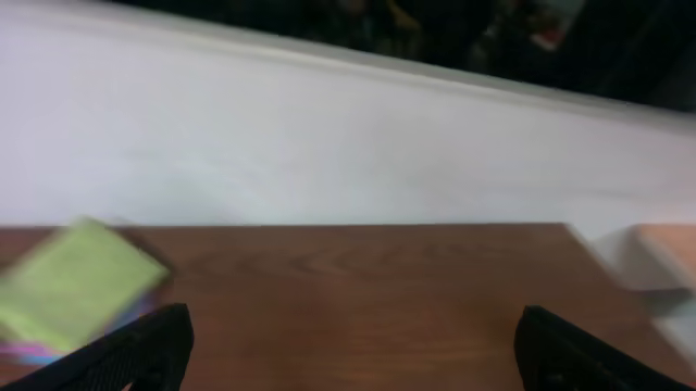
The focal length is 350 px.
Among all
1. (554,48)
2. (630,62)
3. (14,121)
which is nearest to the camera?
(14,121)

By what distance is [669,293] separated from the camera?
1102 millimetres

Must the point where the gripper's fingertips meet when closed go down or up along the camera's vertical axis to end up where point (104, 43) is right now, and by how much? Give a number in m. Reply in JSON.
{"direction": "up", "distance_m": 0.261}

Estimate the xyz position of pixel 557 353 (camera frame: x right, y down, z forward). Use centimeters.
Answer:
(4.5, 3.4, 7.6)

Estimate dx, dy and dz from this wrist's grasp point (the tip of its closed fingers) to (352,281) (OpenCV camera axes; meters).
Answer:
(0.004, 0.143, 0.636)

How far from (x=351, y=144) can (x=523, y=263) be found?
543mm

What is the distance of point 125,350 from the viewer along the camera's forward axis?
6.9 centimetres

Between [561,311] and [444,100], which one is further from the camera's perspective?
[561,311]

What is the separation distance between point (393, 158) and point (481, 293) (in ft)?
1.187

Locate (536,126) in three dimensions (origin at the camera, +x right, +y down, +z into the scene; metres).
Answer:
(0.429, -0.162, 0.812)

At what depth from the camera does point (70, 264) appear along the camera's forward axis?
1.490ft

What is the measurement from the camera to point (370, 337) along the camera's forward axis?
64.7cm

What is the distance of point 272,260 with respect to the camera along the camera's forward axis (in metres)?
0.724

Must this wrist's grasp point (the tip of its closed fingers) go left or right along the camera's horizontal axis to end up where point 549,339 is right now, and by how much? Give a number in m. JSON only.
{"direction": "right", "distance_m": 0.046}

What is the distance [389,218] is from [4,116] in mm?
759

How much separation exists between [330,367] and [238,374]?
0.146m

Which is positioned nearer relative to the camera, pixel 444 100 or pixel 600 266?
pixel 444 100

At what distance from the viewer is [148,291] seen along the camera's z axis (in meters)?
0.501

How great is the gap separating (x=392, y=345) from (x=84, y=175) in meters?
0.647

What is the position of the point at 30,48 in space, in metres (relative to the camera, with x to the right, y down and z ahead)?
(-0.461, -0.213, 0.504)

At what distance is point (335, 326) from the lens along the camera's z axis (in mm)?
645

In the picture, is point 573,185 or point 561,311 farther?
point 573,185

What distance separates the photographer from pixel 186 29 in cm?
54.0

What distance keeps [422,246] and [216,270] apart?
468mm

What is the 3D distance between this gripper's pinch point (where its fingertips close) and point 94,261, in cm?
51.2

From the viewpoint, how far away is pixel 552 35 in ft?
2.821

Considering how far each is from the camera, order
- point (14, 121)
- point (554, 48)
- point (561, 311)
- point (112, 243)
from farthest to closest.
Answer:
1. point (554, 48)
2. point (561, 311)
3. point (14, 121)
4. point (112, 243)
